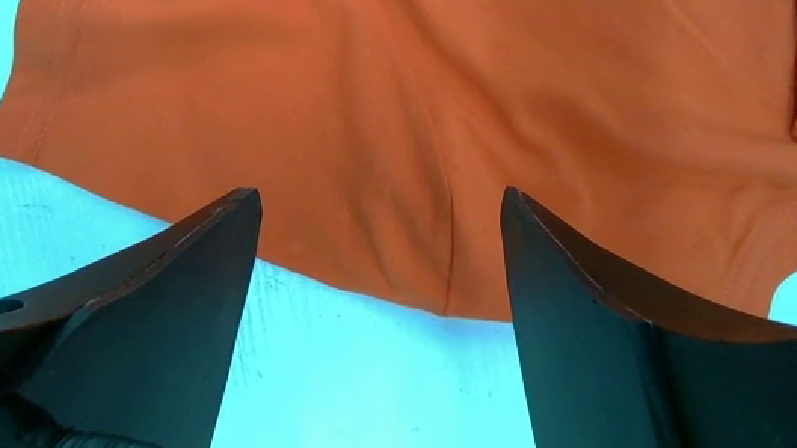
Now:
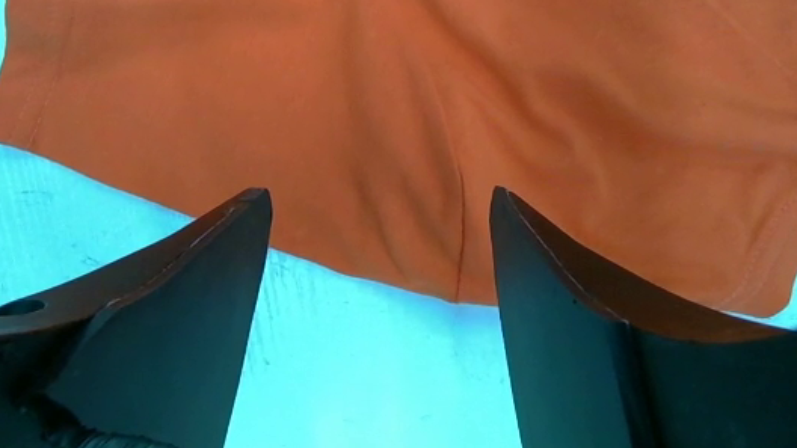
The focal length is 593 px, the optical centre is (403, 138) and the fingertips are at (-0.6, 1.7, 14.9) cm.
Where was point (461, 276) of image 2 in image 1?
[450, 291]
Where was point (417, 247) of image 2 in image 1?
[408, 261]
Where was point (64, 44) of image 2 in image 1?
[69, 62]
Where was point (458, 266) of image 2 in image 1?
[447, 280]
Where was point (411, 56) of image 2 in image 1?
[403, 77]
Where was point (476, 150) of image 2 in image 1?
[465, 168]
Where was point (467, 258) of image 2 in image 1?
[456, 273]
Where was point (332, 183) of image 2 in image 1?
[326, 198]
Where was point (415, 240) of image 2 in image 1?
[406, 255]
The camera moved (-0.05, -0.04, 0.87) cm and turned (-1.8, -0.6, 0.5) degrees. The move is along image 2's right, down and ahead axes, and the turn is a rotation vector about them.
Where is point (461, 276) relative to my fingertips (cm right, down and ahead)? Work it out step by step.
In image 1: (450, 291)
Lens distortion: small
Without the rotation = (450, 291) rotated by (1.8, 0.6, -0.5) degrees = (457, 271)
Parallax in y = 271 − 276 = -5 px, too small to triangulate
Depth ≈ 23.0 cm
Right of the camera = (x − centre x) × depth / focal length = (461 − 403) × 23.0 / 593 = 2.2 cm
Down from the camera = (y − centre y) × depth / focal length = (276 − 138) × 23.0 / 593 = 5.4 cm
Offset = (right, down, depth) − fingertips = (2.2, 5.4, 23.0) − (-0.6, 1.7, 14.9) = (2.8, 3.7, 8.1) cm
Between the fingers? no
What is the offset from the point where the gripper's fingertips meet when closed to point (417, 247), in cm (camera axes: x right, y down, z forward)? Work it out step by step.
In image 1: (408, 261)
Lens distortion: small
Without the rotation = (408, 261) rotated by (1.8, 0.6, -0.5) degrees = (415, 242)
Parallax in y = 242 − 247 = -5 px, too small to triangulate
Depth ≈ 23.0 cm
Right of the camera = (x − centre x) × depth / focal length = (417 − 403) × 23.0 / 593 = 0.5 cm
Down from the camera = (y − centre y) × depth / focal length = (247 − 138) × 23.0 / 593 = 4.2 cm
Offset = (right, down, depth) − fingertips = (0.5, 4.2, 23.0) − (-0.6, 1.7, 14.9) = (1.1, 2.5, 8.1) cm
Between the fingers? no
